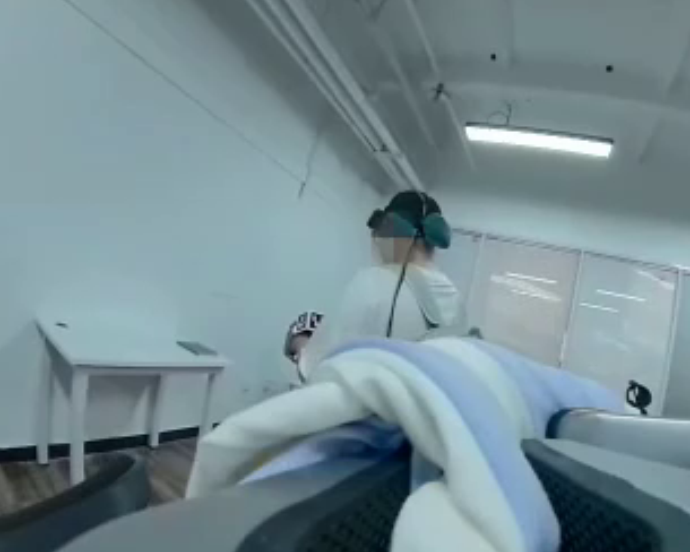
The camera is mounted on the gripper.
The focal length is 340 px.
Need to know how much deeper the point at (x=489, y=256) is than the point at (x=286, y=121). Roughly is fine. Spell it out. Sixty-four centimetres
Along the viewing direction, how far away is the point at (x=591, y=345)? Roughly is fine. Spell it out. Two hundred fifty-three centimetres
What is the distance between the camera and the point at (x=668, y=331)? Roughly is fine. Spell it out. Two hundred sixteen centimetres
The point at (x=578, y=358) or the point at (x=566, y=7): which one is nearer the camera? The point at (x=566, y=7)
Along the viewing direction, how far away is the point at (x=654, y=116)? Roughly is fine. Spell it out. One hundred eighty-three centimetres
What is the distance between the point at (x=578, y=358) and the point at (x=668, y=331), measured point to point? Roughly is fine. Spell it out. Ninety-four centimetres
